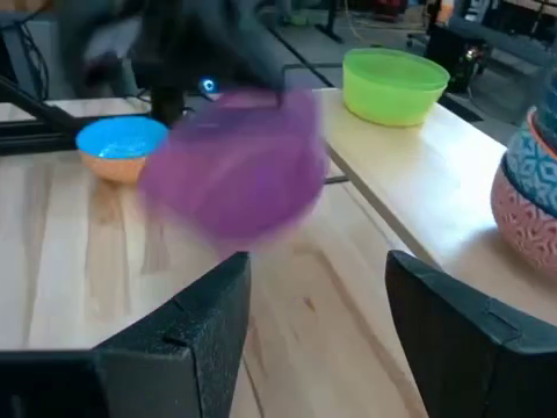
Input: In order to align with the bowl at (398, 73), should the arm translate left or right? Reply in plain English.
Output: To center on the bowl at (398, 73), the arm must translate right.
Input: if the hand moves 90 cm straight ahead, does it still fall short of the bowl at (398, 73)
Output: no
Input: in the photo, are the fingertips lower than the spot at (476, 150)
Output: Yes.
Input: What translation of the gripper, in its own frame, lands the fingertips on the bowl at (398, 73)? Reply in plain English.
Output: The TCP reaches the bowl at (398, 73) after a tool-frame translation of 12.1 cm right, 4.8 cm up and 39.8 cm forward.
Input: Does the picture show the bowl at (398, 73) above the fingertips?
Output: Yes.
